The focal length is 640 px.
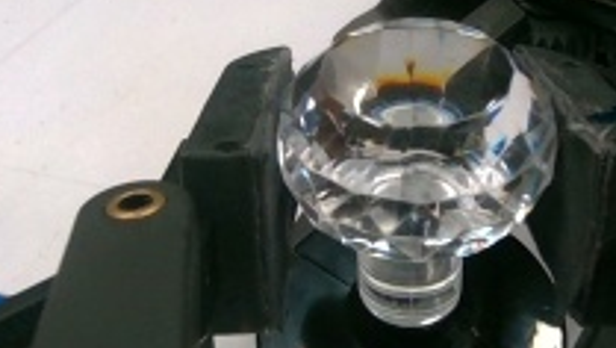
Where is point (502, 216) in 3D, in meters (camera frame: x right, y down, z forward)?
(0.024, 0.005, 0.077)

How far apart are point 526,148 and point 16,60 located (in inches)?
12.97

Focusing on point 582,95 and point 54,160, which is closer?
point 582,95

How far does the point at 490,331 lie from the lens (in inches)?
4.20

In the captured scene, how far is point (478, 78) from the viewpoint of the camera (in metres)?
0.082

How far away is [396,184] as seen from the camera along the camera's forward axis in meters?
0.075

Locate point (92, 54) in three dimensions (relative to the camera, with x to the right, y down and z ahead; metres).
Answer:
(-0.113, -0.064, 0.349)

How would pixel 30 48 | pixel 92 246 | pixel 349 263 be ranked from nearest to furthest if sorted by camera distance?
pixel 92 246 → pixel 349 263 → pixel 30 48

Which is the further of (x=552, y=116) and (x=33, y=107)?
(x=33, y=107)

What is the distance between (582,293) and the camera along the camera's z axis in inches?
3.08

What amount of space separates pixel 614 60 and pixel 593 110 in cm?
6.3

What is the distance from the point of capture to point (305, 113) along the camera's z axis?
0.278 ft

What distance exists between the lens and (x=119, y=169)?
28.2 cm

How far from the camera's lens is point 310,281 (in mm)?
120

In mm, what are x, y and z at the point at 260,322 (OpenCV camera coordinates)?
(-6, 19, 84)

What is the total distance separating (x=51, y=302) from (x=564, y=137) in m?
0.063

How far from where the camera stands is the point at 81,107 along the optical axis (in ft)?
1.032

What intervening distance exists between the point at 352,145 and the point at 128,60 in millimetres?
288

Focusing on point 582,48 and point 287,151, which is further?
point 582,48

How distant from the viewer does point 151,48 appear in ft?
1.152

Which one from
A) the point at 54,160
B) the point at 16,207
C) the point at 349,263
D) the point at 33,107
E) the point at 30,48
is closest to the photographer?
the point at 349,263

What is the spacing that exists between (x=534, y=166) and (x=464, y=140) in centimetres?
1.0

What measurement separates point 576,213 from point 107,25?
338 mm
